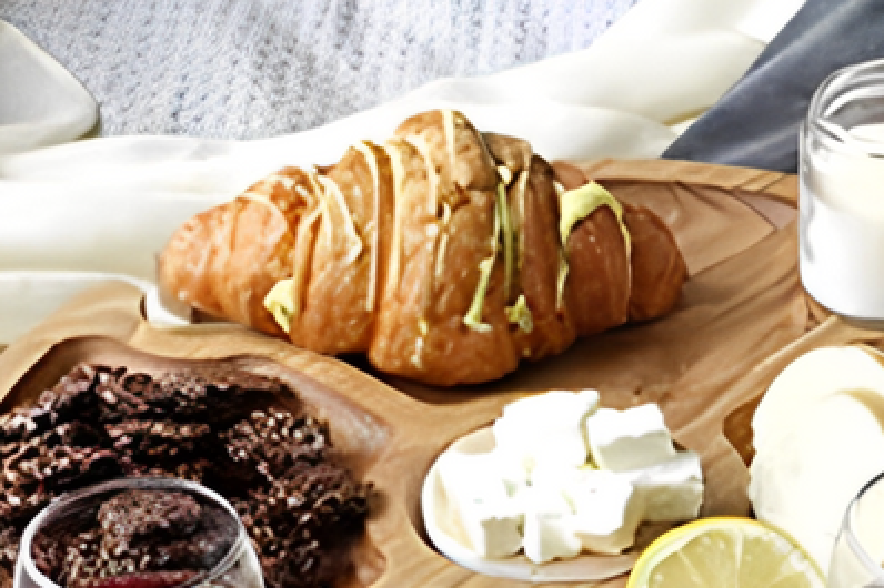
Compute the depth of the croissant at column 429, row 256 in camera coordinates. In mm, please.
996 mm
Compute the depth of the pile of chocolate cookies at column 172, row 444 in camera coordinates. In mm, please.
947 mm
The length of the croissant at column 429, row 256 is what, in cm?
16.6 cm
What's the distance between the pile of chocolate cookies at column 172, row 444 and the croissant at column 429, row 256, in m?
0.110 m
